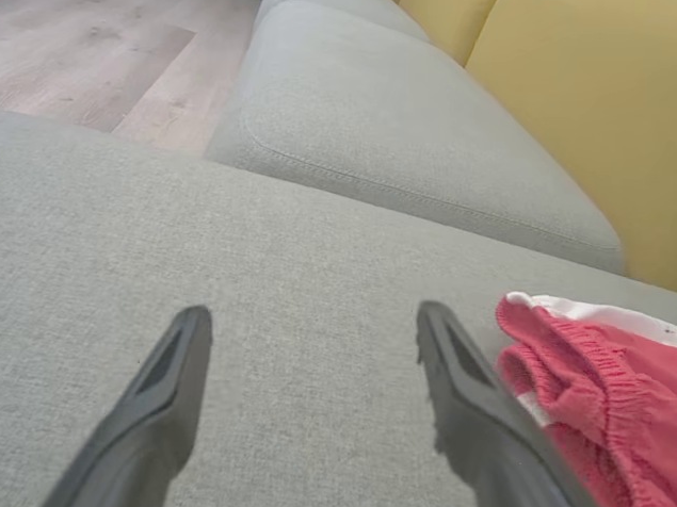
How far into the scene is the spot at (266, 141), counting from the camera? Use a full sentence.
From the viewpoint of this photo, the spot at (266, 141) is 599 mm away.
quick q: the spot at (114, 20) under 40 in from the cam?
no
